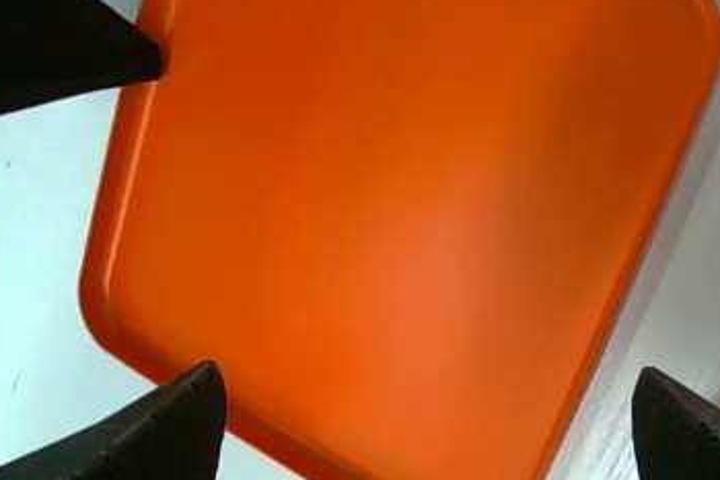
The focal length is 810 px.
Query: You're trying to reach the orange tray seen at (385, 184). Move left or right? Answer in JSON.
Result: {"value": "left"}
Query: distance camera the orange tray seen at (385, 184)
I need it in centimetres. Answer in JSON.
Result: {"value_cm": 25.2}
